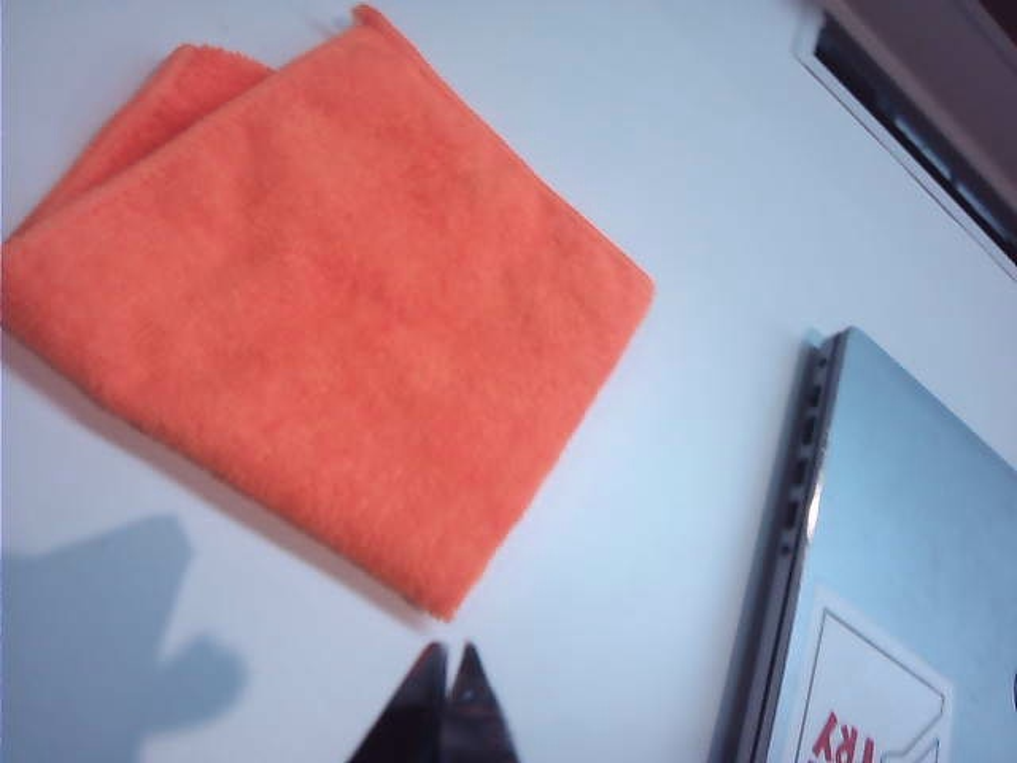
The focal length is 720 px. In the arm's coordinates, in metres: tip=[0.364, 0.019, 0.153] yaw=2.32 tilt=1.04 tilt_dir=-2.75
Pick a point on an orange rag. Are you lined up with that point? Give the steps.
Orange rag: at (297, 269)
Spot straight below the gripper: (245, 689)
Offset right in the picture ≈ -0.010 m, after correcting for the viewing angle (in raw pixels, the point is right of the landing spot)
Offset up in the picture ≈ 0.116 m
Picture right, in the arm's axes = (cos(yaw), sin(yaw)) = (cos(2.32), sin(2.32)) = (-0.681, 0.732)
Picture up, in the arm's axes = (-sin(yaw), cos(yaw)) = (-0.732, -0.681)
Move = offset right × picture right + offset up × picture up = -0.010 × (-0.681, 0.732) + 0.116 × (-0.732, -0.681) = (-0.078, -0.086) m
New position = tip + move = (0.364, 0.019) + (-0.078, -0.086) = (0.286, -0.067) m
Length of the move = √((-0.078)² + (-0.086)²) = 0.116 m
Lined up (within 0.02 m)? 0.116 ≥ 0.02, so no
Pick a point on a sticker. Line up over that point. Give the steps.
Sticker: at (874, 703)
Spot straight below the gripper: (245, 689)
Offset right in the picture ≈ 0.231 m
Offset up in the picture ≈ 0.003 m
Picture right, in the arm's axes = (cos(yaw), sin(yaw)) = (cos(2.32), sin(2.32)) = (-0.681, 0.732)
Picture up, in the arm's axes = (-sin(yaw), cos(yaw)) = (-0.732, -0.681)
Move = offset right × picture right + offset up × picture up = 0.231 × (-0.681, 0.732) + 0.003 × (-0.732, -0.681) = (-0.160, 0.167) m
New position = tip + move = (0.364, 0.019) + (-0.160, 0.167) = (0.204, 0.186) m
Length of the move = √((-0.160)² + 0.167²) = 0.231 m
Lined up before moving (within 0.02 m)? 0.231 ≥ 0.02, so no
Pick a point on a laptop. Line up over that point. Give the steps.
Laptop: at (881, 658)
Spot straight below the gripper: (245, 689)
Offset right in the picture ≈ 0.238 m
Offset up in the picture ≈ 0.021 m
Picture right, in the arm's axes = (cos(yaw), sin(yaw)) = (cos(2.32), sin(2.32)) = (-0.681, 0.732)
Picture up, in the arm's axes = (-sin(yaw), cos(yaw)) = (-0.732, -0.681)
Move = offset right × picture right + offset up × picture up = 0.238 × (-0.681, 0.732) + 0.021 × (-0.732, -0.681) = (-0.177, 0.160) m
New position = tip + move = (0.364, 0.019) + (-0.177, 0.160) = (0.187, 0.179) m
Length of the move = √((-0.177)² + 0.160²) = 0.239 m
Lined up before moving (within 0.02 m)? 0.239 ≥ 0.02, so no
